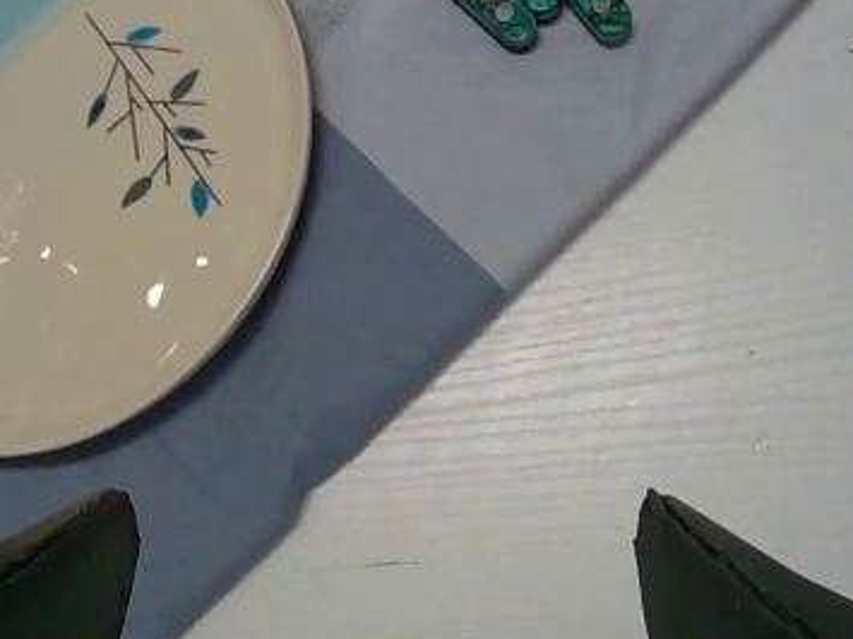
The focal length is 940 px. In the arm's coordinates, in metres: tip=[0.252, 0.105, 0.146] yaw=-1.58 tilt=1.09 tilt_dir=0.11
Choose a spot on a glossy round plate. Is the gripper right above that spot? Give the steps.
Glossy round plate: at (34, 169)
Going straight down, the gripper lands at: (503, 554)
Offset right in the image ≈ -0.159 m
Offset up in the image ≈ 0.132 m
Image right, in the arm's axes = (cos(yaw), sin(yaw)) = (cos(-1.58), sin(-1.58)) = (-0.009, -1.000)
Image up, in the arm's axes = (-sin(yaw), cos(yaw)) = (1.000, -0.009)
Move = offset right × image right + offset up × image up = -0.159 × (-0.009, -1.000) + 0.132 × (1.000, -0.009) = (0.133, 0.158) m
Target = tip + move = (0.252, 0.105) + (0.133, 0.158) = (0.385, 0.263) m
Distance to move = √(0.133² + 0.158²) = 0.207 m
Lined up (within 0.02 m)? 0.207 ≥ 0.02, so no
